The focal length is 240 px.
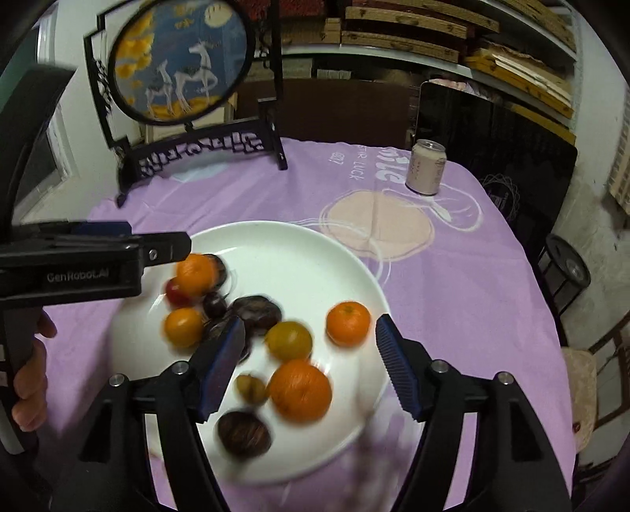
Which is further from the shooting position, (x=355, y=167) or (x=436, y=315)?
(x=355, y=167)

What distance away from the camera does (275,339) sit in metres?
0.172

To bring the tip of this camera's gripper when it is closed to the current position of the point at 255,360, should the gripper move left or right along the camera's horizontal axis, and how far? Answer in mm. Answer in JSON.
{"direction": "left", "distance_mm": 49}

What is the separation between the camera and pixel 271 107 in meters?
0.422

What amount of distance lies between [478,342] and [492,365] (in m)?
0.030

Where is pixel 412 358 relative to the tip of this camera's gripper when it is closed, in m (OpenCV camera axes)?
(0.037, 0.002, -0.047)

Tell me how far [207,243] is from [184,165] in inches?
12.92

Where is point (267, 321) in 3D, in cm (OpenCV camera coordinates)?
(-3.6, 5.1, 18.6)

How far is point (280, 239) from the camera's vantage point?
0.268 metres

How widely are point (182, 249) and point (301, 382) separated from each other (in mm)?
112

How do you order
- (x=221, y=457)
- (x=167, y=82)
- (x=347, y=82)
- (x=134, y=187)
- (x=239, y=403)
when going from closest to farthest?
(x=221, y=457)
(x=239, y=403)
(x=167, y=82)
(x=134, y=187)
(x=347, y=82)

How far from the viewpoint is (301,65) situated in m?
0.865

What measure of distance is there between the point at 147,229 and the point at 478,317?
1.548ft

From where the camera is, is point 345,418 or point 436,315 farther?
point 436,315

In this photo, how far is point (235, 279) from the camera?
0.248 meters

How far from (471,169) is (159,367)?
1.241 meters

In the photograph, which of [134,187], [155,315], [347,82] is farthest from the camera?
[347,82]

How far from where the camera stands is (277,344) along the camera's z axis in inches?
6.69

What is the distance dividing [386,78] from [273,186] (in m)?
0.919

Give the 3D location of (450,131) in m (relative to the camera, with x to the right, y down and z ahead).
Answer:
(0.596, -0.542, 0.819)

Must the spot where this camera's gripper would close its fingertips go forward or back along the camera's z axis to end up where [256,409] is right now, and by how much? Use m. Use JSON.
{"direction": "forward", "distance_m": 0.029}

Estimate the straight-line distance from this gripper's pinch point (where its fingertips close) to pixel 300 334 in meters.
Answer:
0.048

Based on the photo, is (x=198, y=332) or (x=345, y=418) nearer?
(x=345, y=418)

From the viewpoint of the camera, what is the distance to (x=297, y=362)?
0.503ft

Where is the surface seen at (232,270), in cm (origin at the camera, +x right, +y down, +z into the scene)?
(-8.6, 1.5, 25.5)

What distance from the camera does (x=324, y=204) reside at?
36.1 centimetres

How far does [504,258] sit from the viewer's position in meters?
0.262
